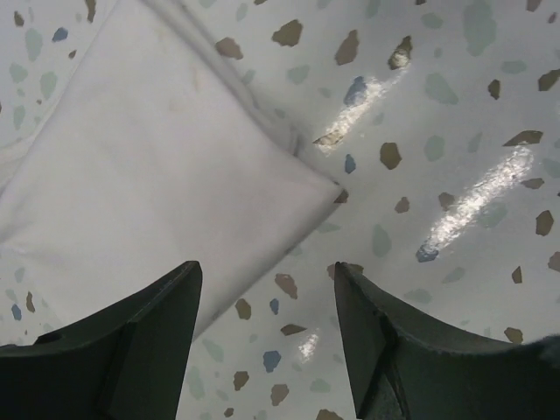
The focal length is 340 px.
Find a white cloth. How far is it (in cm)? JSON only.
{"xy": [150, 174], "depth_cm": 22.7}
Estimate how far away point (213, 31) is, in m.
0.222
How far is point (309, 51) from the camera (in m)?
0.207
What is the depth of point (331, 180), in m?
0.214
